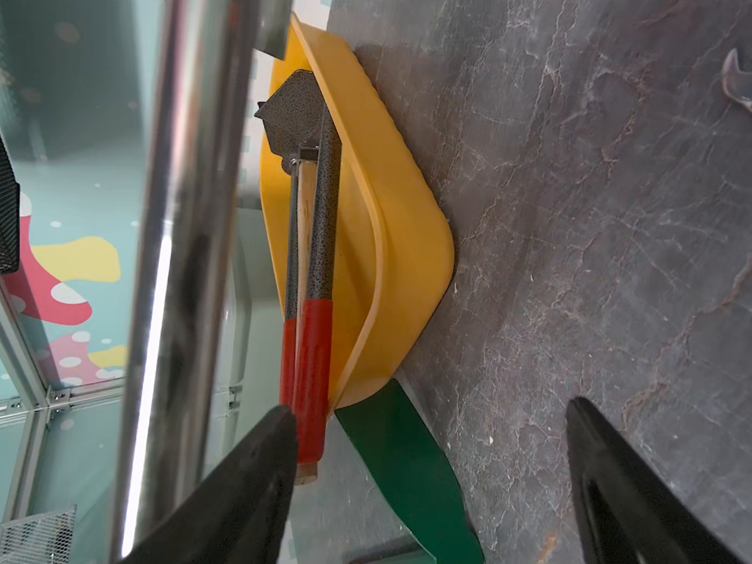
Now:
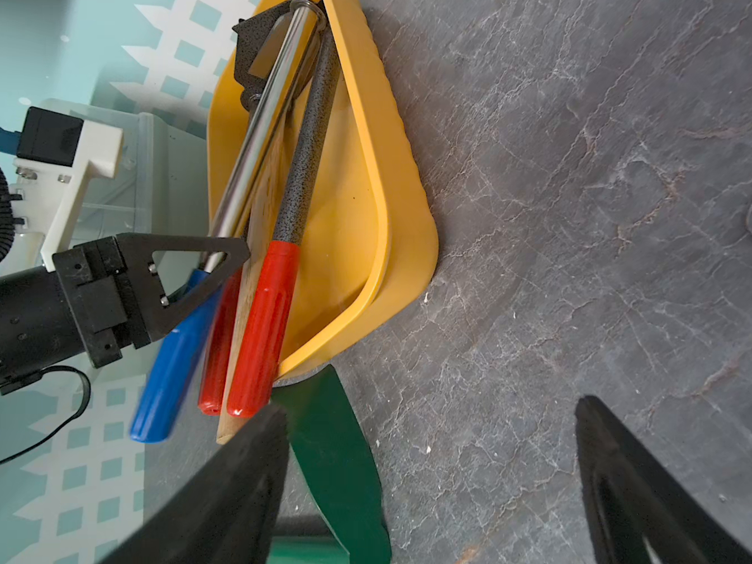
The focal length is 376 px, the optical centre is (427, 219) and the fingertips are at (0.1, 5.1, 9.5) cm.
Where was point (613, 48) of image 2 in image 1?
out of view
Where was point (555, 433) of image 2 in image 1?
[598, 390]
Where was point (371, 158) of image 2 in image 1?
[363, 183]
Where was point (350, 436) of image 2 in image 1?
[425, 446]
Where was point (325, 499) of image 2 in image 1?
[403, 508]
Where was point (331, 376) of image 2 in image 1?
[399, 391]
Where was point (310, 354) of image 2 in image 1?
[352, 373]
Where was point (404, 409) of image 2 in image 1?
[462, 404]
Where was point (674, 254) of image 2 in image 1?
[663, 155]
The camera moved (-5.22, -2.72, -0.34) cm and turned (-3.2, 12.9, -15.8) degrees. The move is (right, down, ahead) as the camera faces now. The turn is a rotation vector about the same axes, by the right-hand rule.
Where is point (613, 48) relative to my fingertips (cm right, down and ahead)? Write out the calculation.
In image 1: out of view, so can't triangulate
Depth ≈ 21.5 cm
Right of the camera ≈ 10.7 cm
Down from the camera ≈ -9.1 cm
From the fingertips = (right, down, depth) - fingertips = (10.7, -9.1, 21.5) - (0.1, 5.1, 9.5) = (10.6, -14.2, 12.0) cm
Between the fingers? no
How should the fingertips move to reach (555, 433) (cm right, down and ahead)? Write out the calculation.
In image 1: (598, 390)
Lens distortion: small
Corrected for the turn = (598, 390) rotated by (3.2, -12.9, 15.8) degrees = (457, 382)
Disparity in x = 457 - 555 = -98 px
Pixels from centre = 457 - 427 = 30 px
Depth = (focal length × move right - pixels from centre × move ahead) / disparity = (376 × (-5.22) - 30 × (-0.34)) / (-98) = (-1962.72 - (-10.2)) / (-98) = -1952.52 / (-98) = 19.9 cm
Right of the camera ≈ 6.8 cm
Down from the camera ≈ 10.6 cm
From the fingertips = (right, down, depth) - fingertips = (6.8, 10.6, 19.9) - (0.1, 5.1, 9.5) = (6.7, 5.5, 10.4) cm
Between the fingers? no
